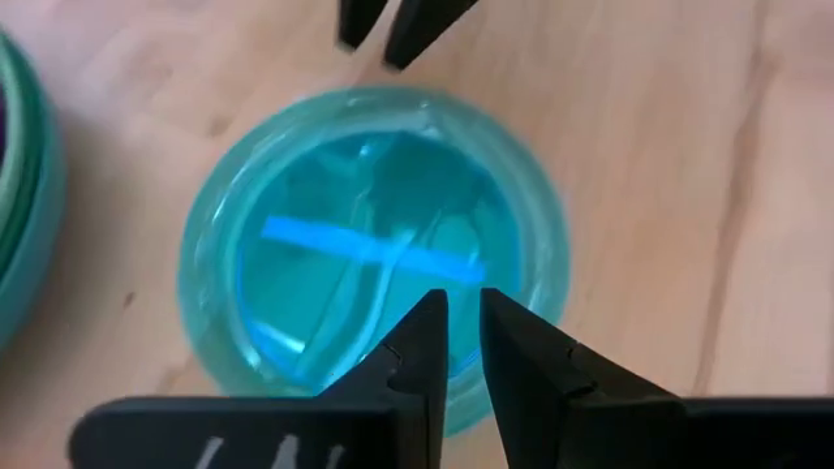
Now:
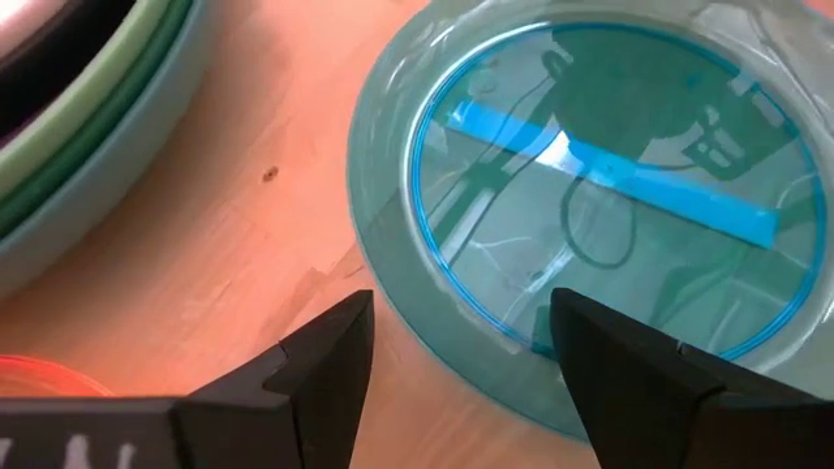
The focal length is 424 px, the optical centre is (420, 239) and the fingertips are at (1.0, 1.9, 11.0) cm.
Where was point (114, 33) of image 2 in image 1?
out of view
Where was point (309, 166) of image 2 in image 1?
[158, 288]
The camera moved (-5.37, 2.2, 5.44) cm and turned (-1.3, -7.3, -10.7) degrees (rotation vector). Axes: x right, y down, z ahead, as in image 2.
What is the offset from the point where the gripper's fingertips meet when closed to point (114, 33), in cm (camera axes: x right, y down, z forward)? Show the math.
Match in image 1: out of view, so can't triangulate
Depth by eye: about 9.9 cm
Right of the camera: about -7.3 cm
Down from the camera: about -4.9 cm
From the fingertips = (right, down, depth) - fingertips = (-7.3, -4.9, 9.9) - (1.0, 1.9, 11.0) = (-8.3, -6.8, -1.1) cm
Between the fingers? no
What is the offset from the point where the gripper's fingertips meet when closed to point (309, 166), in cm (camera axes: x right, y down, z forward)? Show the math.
Match in image 1: (158, 288)
Lens distortion: small
Without the rotation = (158, 288) rotated by (1.3, 7.3, 10.7) degrees = (224, 234)
Parallax in x = 224 - 309 = -85 px
Pixels from centre = 224 - 420 = -196 px
Depth = (focal length * move right - pixels from centre * move ahead) / parallax = (424 * (-5.37) - (-196) * 5.44) / (-85) = (-2276.88 - (-1066.24)) / (-85) = -1210.64 / (-85) = 14.2 cm
Right of the camera = (x - centre x) * depth / focal length = (309 - 420) * 14.2 / 424 = -3.7 cm
Down from the camera = (y - centre y) * depth / focal length = (166 - 239) * 14.2 / 424 = -2.4 cm
From the fingertips = (right, down, depth) - fingertips = (-3.7, -2.4, 14.2) - (1.0, 1.9, 11.0) = (-4.7, -4.3, 3.2) cm
Between the fingers? no
